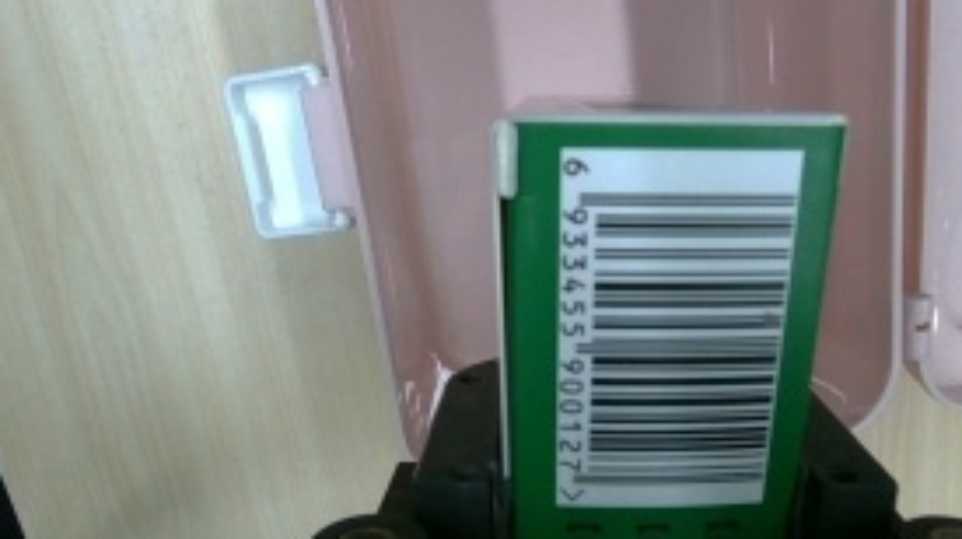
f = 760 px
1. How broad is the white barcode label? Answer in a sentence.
My estimate is 0.02 m.
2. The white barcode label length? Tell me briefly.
Best guess, 0.03 m.
